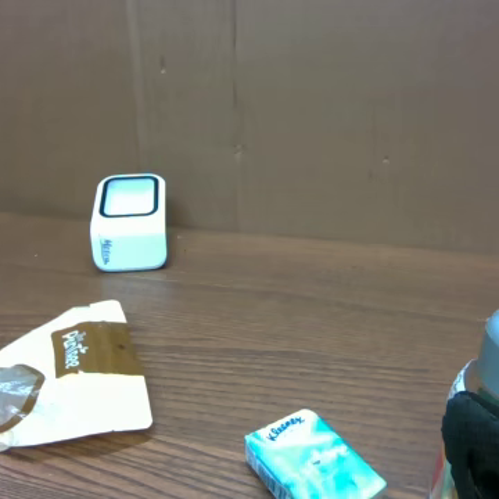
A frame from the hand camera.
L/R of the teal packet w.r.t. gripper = Right.
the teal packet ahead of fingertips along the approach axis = 5 inches.
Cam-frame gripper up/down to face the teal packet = Down.
